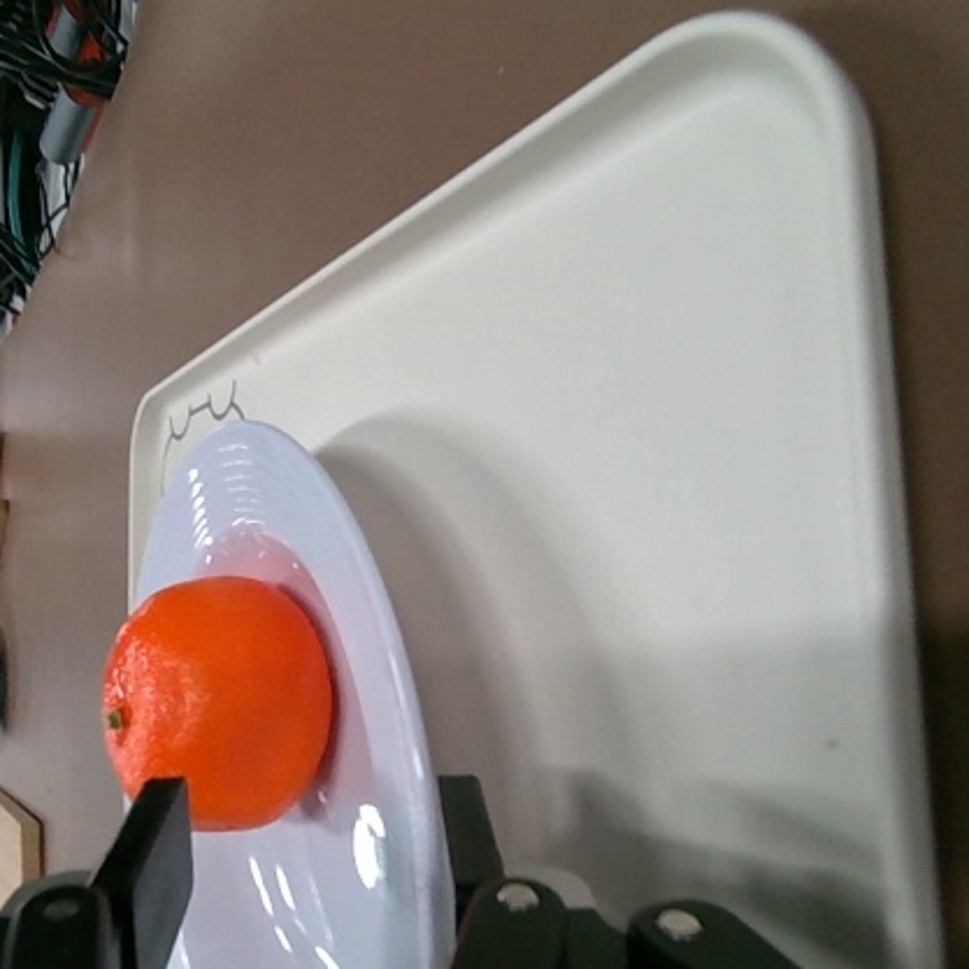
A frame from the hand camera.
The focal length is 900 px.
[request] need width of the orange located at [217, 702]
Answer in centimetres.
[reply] 6.5 cm
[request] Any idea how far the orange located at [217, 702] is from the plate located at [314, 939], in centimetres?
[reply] 7.8 cm
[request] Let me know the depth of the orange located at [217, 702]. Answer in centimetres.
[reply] 23.6 cm
